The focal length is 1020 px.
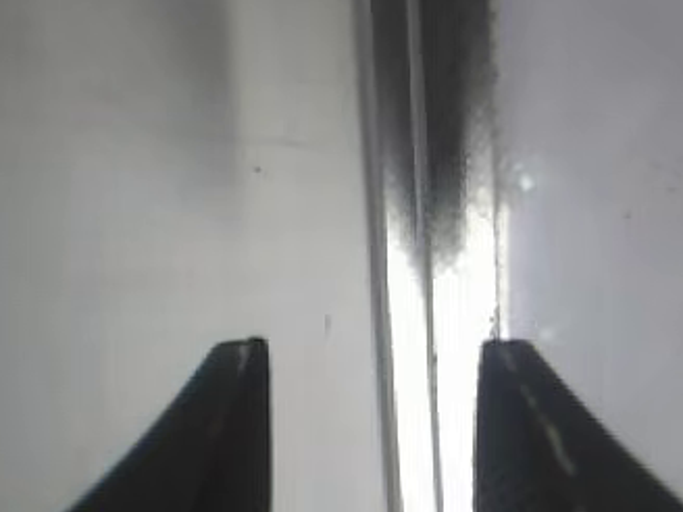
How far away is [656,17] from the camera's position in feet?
0.464

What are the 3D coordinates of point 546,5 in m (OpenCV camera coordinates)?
(0.029, -0.035, 0.140)

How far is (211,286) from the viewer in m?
0.159

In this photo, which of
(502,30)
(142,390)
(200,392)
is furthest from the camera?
(142,390)

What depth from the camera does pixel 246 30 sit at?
0.143m

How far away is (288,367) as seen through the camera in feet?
0.544

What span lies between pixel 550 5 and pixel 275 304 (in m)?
0.062

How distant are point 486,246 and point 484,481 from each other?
0.161 ft

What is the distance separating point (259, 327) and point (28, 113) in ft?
0.158

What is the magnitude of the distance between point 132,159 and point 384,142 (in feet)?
0.122

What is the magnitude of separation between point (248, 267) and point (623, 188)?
0.189ft

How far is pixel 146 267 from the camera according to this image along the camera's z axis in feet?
0.518

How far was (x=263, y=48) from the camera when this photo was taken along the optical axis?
0.145m

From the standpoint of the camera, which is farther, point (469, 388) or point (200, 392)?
point (469, 388)

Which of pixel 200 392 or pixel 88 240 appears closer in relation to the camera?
pixel 200 392

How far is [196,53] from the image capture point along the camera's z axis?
14.4 cm

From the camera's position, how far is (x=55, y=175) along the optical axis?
15.1cm

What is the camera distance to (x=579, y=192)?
0.152 metres

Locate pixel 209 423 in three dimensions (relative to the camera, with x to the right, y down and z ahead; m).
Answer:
(-0.012, 0.015, 0.097)

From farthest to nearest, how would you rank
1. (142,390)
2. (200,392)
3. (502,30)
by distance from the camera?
1. (142,390)
2. (502,30)
3. (200,392)

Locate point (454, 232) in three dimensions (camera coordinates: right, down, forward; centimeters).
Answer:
(1.7, -0.4, 15.3)

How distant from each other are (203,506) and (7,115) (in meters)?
0.083
